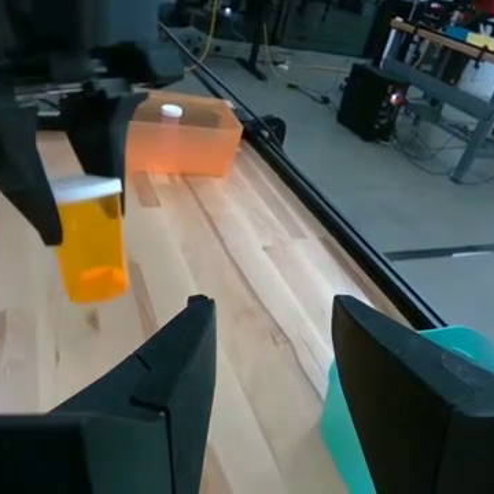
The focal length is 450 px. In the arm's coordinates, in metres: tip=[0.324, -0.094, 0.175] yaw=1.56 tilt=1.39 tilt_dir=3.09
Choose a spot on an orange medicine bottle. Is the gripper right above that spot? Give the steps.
Orange medicine bottle: pixel (92, 236)
Where the gripper would land: below the picture
Gap right in the picture ~ -0.083 m
Gap up in the picture ~ 0.137 m
Picture right, in the arm's axes = (cos(yaw), sin(yaw)) = (cos(1.56), sin(1.56)) = (0.011, 1.000)
Picture up, in the arm's axes = (-sin(yaw), cos(yaw)) = (-1.000, 0.011)
Move = gap right * picture right + gap up * picture up = -0.083 * (0.011, 1.000) + 0.137 * (-1.000, 0.011) = (-0.138, -0.081) m
New position = tip + move = (0.324, -0.094) + (-0.138, -0.081) = (0.186, -0.175) m
Distance to move = sqrt((-0.138)**2 + (-0.081)**2) = 0.160 m
Lined up (within 0.02 m)? 0.160 >= 0.02, so no
